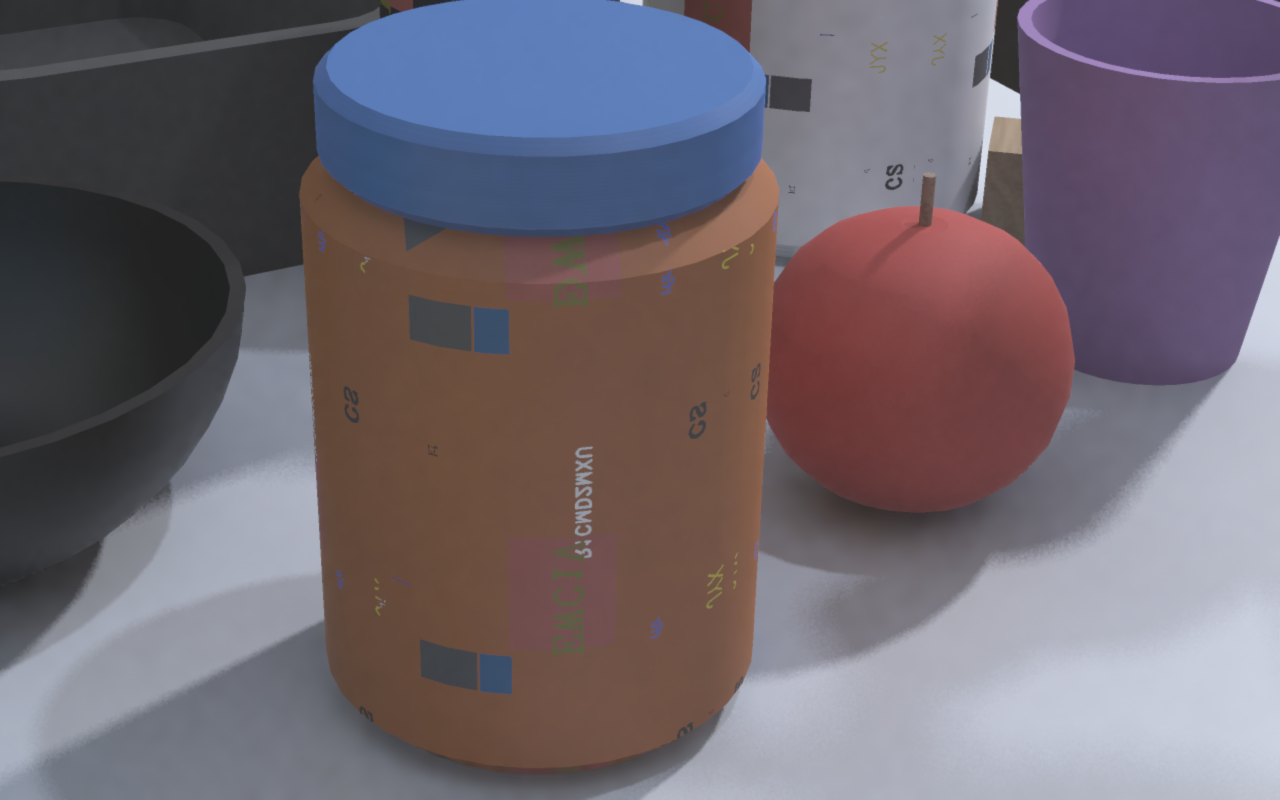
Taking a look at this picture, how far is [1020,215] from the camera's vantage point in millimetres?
532

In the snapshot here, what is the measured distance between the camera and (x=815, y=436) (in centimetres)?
39.8

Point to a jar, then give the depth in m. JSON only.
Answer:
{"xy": [539, 374], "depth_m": 0.302}

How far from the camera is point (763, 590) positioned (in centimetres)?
39.4

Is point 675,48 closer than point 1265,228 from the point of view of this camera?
Yes

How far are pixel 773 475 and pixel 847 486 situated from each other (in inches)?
1.21

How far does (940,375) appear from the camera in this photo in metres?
0.385

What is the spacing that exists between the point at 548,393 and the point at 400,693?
0.064 meters

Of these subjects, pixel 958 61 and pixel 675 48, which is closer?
pixel 675 48

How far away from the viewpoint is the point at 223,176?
0.497 metres

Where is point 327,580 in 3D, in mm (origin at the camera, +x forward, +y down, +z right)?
(347, 30, -52)

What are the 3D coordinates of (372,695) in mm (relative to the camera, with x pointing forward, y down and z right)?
(343, 48, -44)

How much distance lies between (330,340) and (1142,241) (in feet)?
0.672

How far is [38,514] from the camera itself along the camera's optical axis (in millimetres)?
352

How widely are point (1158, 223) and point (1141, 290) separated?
17 millimetres

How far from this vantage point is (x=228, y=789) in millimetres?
339

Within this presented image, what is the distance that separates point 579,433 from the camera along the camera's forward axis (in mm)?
308

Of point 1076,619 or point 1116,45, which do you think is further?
point 1116,45
